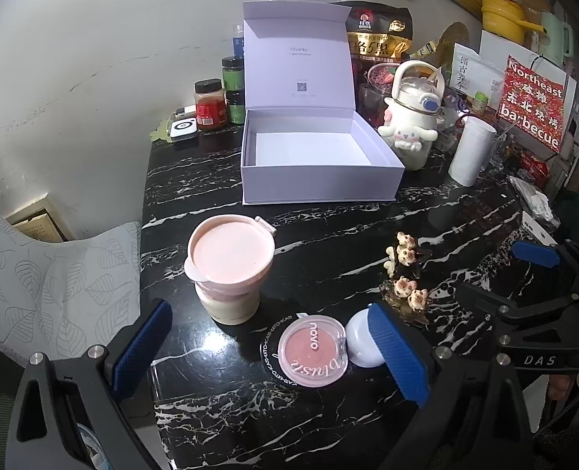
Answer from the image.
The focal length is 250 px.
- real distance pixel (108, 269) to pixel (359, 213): 66 centimeters
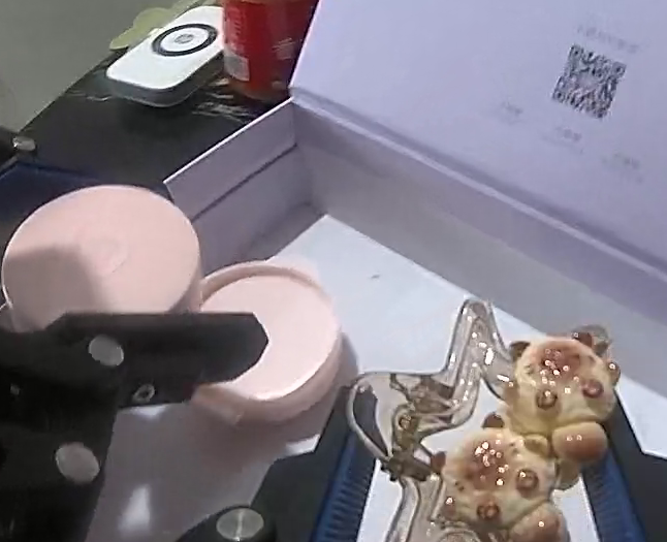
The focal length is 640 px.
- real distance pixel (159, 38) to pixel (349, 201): 20 centimeters
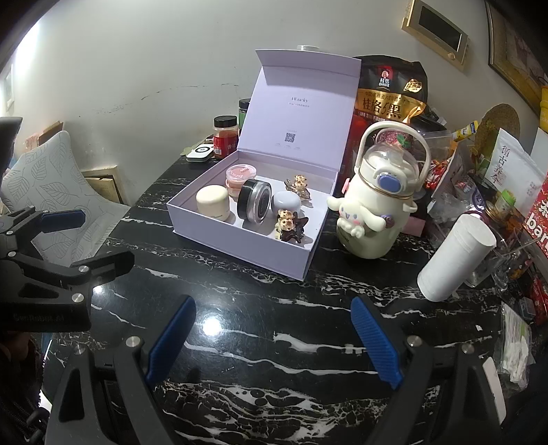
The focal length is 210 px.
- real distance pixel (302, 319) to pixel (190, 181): 38 centimeters
